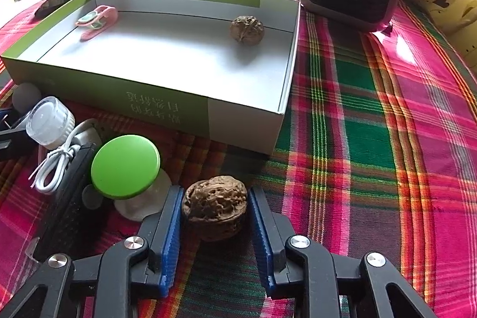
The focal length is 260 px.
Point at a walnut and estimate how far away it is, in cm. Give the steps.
Pixel: (246, 30)
Endpoints: (229, 30), (264, 30)
Apparent span = 264 - 229 = 35 px
Physical span ≈ 2.8 cm
Depth = focal length · physical span / apparent span = 260 · 2.8 / 35 = 20.8 cm
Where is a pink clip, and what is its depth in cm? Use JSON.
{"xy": [100, 19], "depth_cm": 23.0}
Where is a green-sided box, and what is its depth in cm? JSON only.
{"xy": [169, 64], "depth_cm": 19.7}
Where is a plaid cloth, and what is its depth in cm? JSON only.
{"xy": [392, 157], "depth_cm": 14.0}
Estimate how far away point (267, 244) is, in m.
0.078
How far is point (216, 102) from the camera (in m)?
0.126
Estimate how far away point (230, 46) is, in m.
0.209
